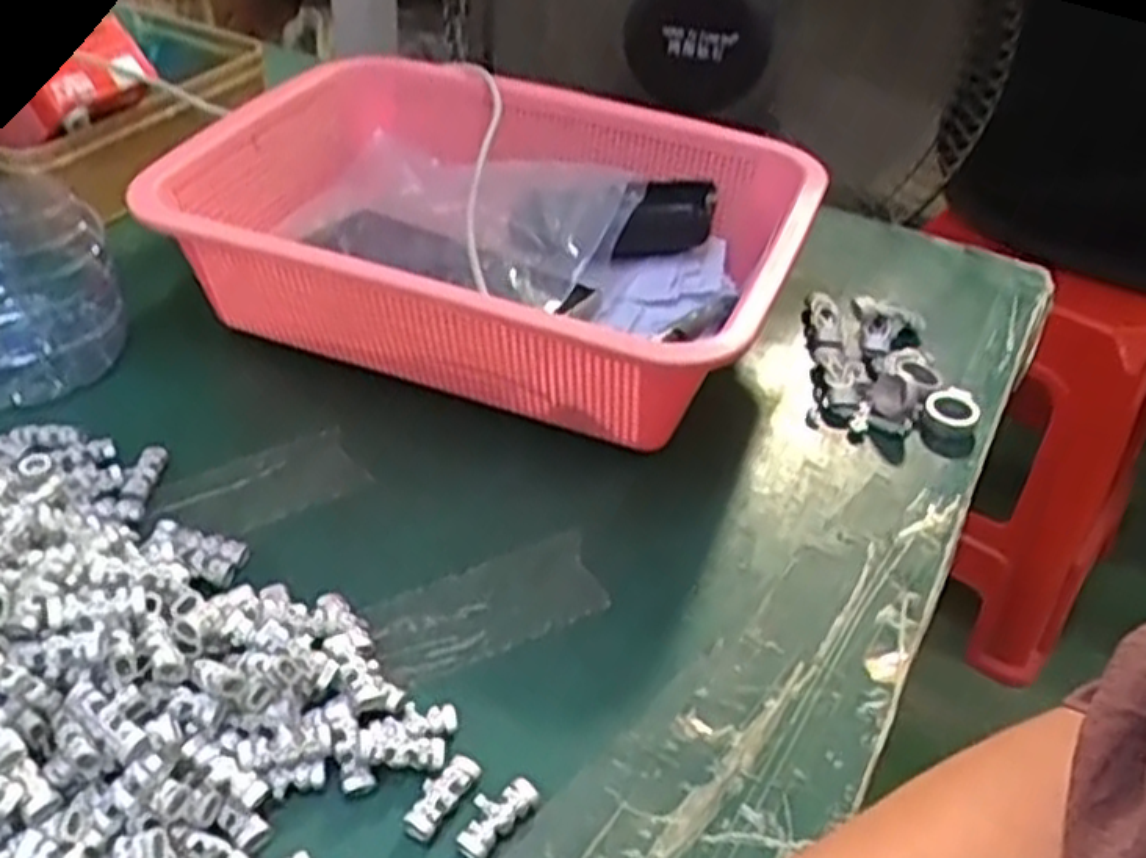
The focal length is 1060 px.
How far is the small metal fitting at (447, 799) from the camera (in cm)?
34.8
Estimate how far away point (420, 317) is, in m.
0.495
